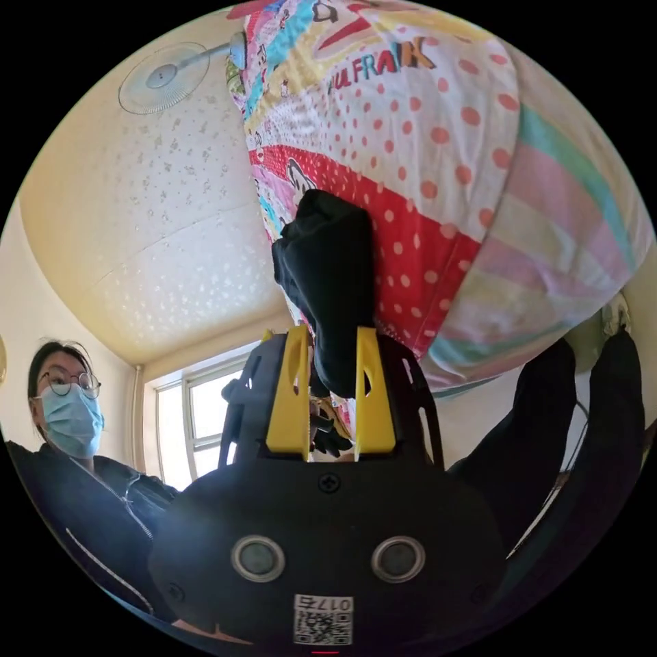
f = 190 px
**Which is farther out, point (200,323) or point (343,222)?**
point (200,323)

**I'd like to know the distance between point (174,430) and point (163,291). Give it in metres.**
1.59 m

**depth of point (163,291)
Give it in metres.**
1.40 m

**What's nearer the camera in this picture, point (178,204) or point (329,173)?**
point (329,173)

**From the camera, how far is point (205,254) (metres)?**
1.35 m

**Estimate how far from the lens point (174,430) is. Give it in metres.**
1.69 m

